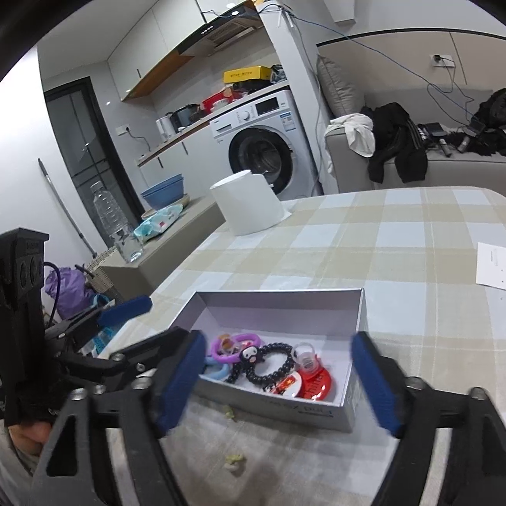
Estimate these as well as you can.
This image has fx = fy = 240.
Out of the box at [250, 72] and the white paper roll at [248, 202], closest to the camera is the white paper roll.
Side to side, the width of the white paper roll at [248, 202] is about five inches.
